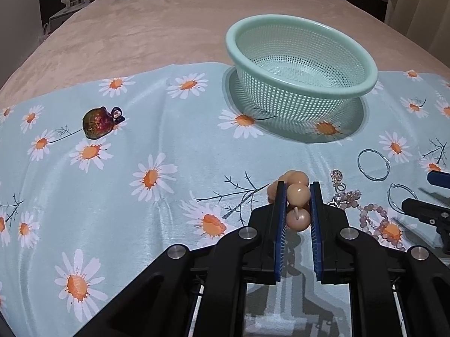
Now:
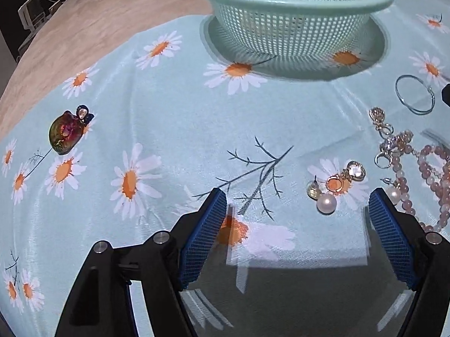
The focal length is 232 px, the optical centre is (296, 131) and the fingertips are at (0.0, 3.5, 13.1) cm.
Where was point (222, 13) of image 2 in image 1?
[241, 74]
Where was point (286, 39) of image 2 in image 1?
[283, 106]
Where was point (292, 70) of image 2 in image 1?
[283, 130]
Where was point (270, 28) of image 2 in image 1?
[274, 96]
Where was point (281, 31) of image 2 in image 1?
[280, 100]
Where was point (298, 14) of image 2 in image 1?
[295, 91]
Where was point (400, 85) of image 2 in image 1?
[363, 156]
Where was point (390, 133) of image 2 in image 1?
[343, 190]
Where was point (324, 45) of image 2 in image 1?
[311, 116]
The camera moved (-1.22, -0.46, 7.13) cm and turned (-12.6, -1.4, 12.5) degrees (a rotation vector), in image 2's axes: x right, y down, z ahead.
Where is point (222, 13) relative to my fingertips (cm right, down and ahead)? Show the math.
Match in image 1: (241, 74)
Lens distortion: too large to triangulate
Depth ≈ 17.4 cm
Right of the camera ≈ -6.4 cm
Down from the camera ≈ -10.2 cm
Offset = (right, down, depth) - fingertips = (-6.4, -10.2, 17.4) - (0.0, 3.5, 13.1) = (-6.4, -13.7, 4.3) cm
Between the fingers? no
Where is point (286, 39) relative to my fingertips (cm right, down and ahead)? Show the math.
Match in image 1: (283, 106)
Lens distortion: too large to triangulate
Depth ≈ 18.2 cm
Right of the camera ≈ -0.9 cm
Down from the camera ≈ -7.7 cm
Offset = (right, down, depth) - fingertips = (-0.9, -7.7, 18.2) - (0.0, 3.5, 13.1) = (-0.9, -11.2, 5.1) cm
Between the fingers? no
